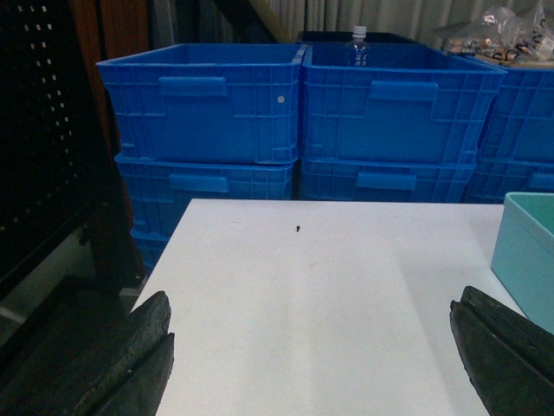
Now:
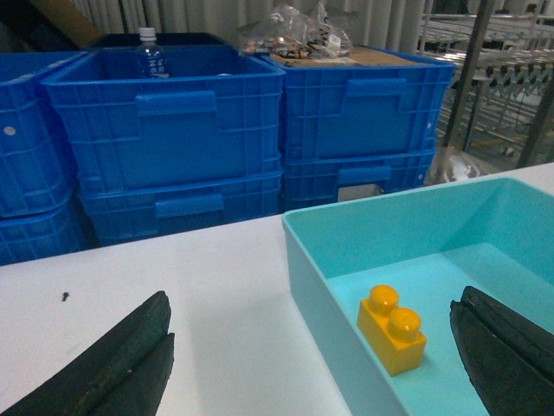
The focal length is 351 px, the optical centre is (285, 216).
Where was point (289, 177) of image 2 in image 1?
[477, 172]
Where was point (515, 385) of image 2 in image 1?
on the gripper
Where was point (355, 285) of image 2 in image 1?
out of view
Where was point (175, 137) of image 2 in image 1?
[392, 120]
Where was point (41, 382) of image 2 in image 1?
[294, 282]
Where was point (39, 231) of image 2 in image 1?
[274, 179]
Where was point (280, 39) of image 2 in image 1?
[487, 41]
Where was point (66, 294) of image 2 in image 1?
[298, 227]
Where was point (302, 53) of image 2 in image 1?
[509, 55]
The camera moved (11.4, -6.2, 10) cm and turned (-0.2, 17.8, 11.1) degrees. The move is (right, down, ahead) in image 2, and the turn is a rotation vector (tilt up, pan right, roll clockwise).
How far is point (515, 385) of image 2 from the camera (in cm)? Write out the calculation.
Same point in image 1: it moves with the camera, so can't triangulate
Depth ≈ 8.0 cm
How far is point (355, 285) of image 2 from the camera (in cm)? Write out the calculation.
Same point in image 1: out of view, so can't triangulate
Depth ≈ 41.2 cm
